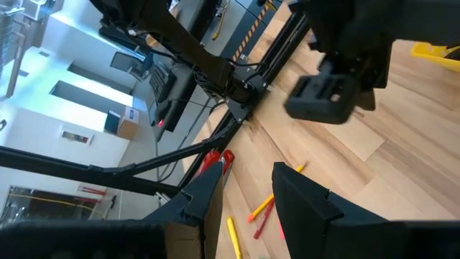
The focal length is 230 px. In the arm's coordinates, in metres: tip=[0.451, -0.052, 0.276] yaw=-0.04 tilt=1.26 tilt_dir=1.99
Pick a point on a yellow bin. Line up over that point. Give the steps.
Yellow bin: pixel (427, 51)
Going straight down, the gripper lands at: (456, 248)
Offset right in the picture: about 0.084 m, ignoring height (the point only appears left of the landing spot because of the viewpoint)
Offset up in the picture: about 0.196 m
Picture right, in the arm's axes = (cos(yaw), sin(yaw)) = (cos(-0.04), sin(-0.04)) = (0.999, -0.040)
Picture up, in the arm's axes = (-sin(yaw), cos(yaw)) = (0.040, 0.999)
Move = offset right * picture right + offset up * picture up = 0.084 * (0.999, -0.040) + 0.196 * (0.040, 0.999) = (0.092, 0.192) m
Target = tip + move = (0.451, -0.052) + (0.092, 0.192) = (0.543, 0.140) m
Length of the move = sqrt(0.092^2 + 0.192^2) = 0.213 m
Already lined up (within 0.02 m)? 0.213 >= 0.02, so no
